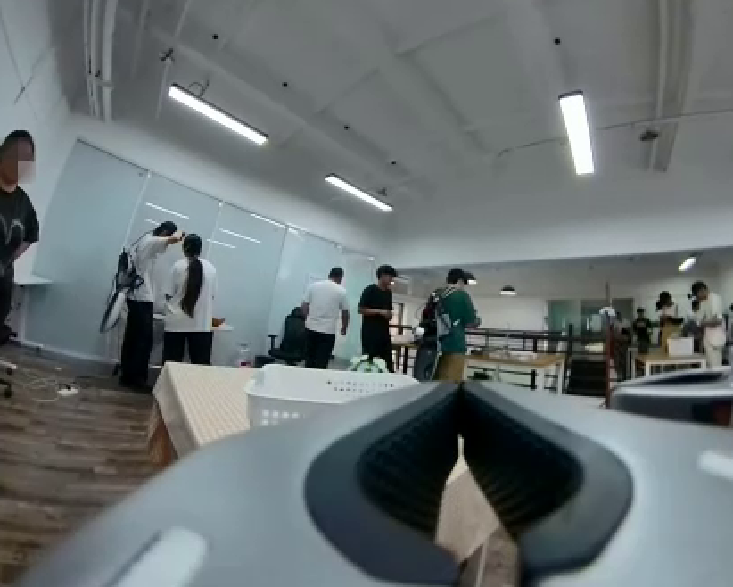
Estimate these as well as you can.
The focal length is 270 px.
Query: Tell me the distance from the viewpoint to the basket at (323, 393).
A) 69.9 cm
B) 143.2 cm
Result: A) 69.9 cm
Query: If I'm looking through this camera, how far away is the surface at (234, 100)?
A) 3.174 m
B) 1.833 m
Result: A) 3.174 m
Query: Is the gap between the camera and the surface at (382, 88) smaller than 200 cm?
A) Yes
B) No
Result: B) No
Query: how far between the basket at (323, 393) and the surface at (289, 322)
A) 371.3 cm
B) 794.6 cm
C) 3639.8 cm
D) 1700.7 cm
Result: A) 371.3 cm
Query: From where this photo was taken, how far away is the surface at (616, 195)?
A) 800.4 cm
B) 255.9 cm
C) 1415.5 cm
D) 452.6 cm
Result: B) 255.9 cm
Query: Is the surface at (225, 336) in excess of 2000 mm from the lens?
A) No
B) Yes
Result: B) Yes
